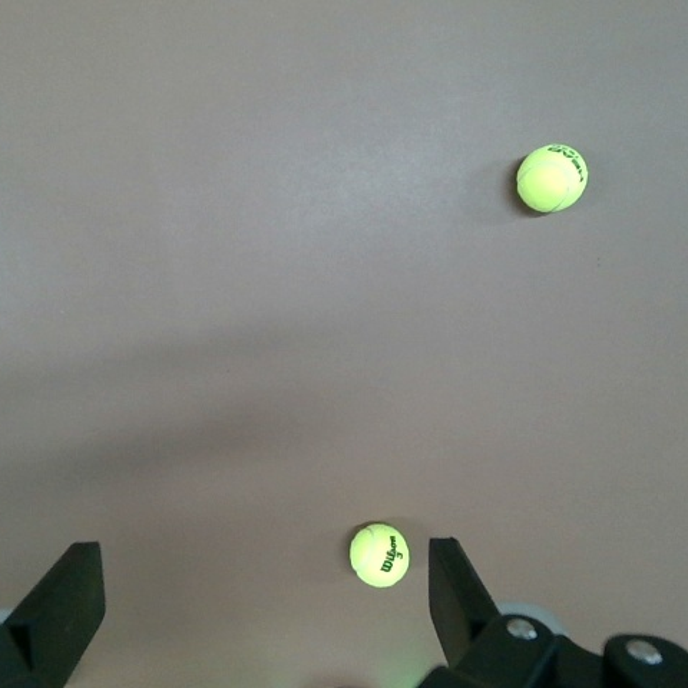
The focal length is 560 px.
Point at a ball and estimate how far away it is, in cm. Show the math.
Position in the image: (552, 175)
Endpoints: (551, 144), (551, 211)
Apparent size = 211 − 144 = 67 px
True size ≈ 6.6 cm
Depth = focal length × true size / apparent size = 560 × 6.6 / 67 = 55.2 cm
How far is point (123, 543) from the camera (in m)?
0.676
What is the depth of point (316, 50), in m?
0.575
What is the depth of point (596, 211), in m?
0.605
